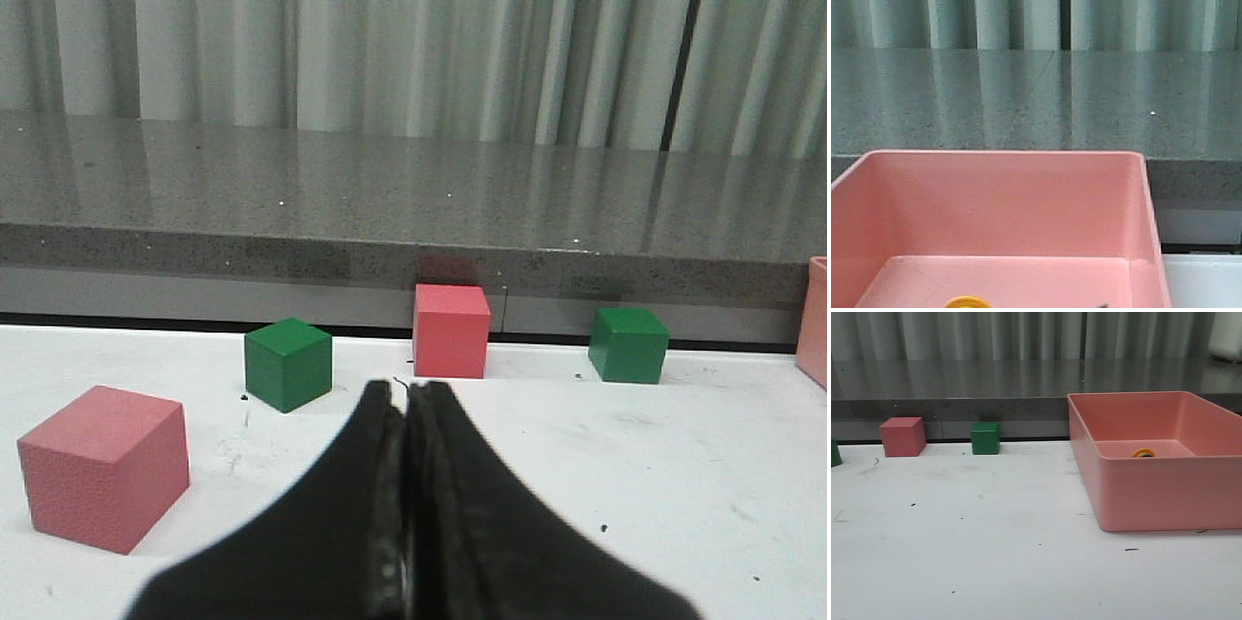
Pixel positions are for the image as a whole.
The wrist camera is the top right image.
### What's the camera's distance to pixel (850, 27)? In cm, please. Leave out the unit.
126.0

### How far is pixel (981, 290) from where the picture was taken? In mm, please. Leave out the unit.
538

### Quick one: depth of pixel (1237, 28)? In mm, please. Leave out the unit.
1187

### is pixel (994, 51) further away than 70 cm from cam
Yes.

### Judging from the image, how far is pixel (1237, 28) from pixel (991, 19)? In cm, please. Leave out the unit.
44.3

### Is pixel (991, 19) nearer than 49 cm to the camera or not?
No.

